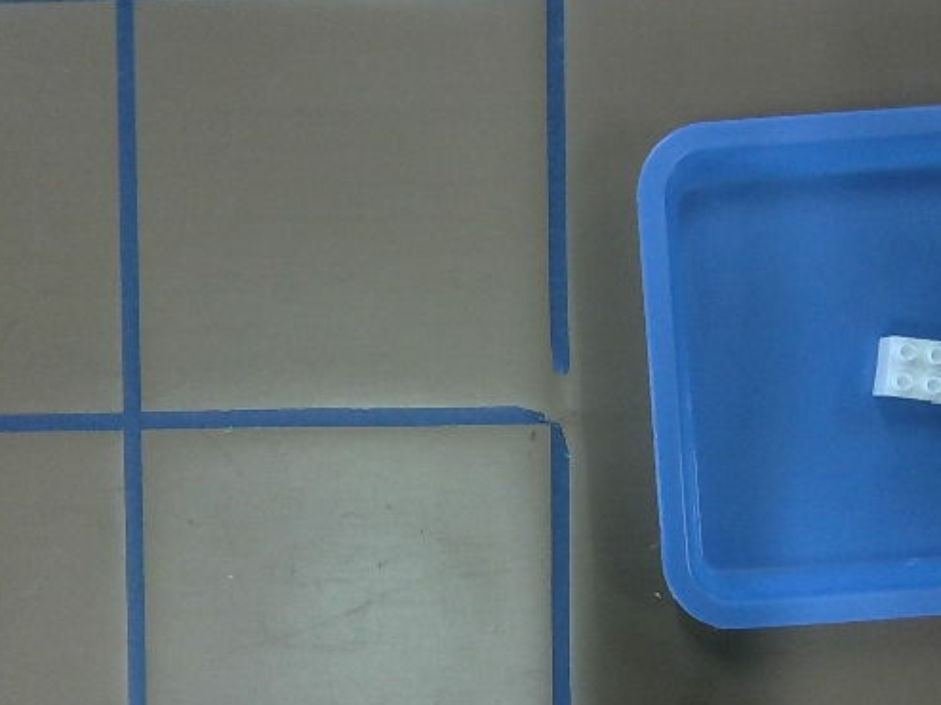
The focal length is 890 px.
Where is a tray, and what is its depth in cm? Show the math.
Pixel: (800, 237)
Edges: (897, 111), (930, 615)
Size in pixels = √((930 - 897)² + (615 - 111)²) = 505 px
Actual size ≈ 25.9 cm
Depth = focal length × actual size / size in pixels = 890 × 25.9 / 505 = 45.6 cm
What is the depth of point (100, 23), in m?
0.466
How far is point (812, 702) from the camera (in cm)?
49.3
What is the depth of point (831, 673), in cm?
49.3
